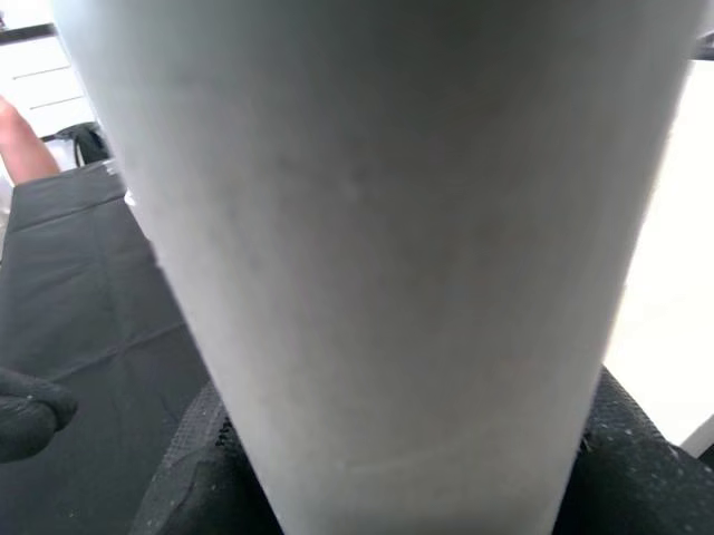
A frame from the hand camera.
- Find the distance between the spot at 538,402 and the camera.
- 5.2 centimeters
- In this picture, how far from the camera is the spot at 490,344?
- 4.7 centimeters
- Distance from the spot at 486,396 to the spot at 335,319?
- 2.0 centimeters
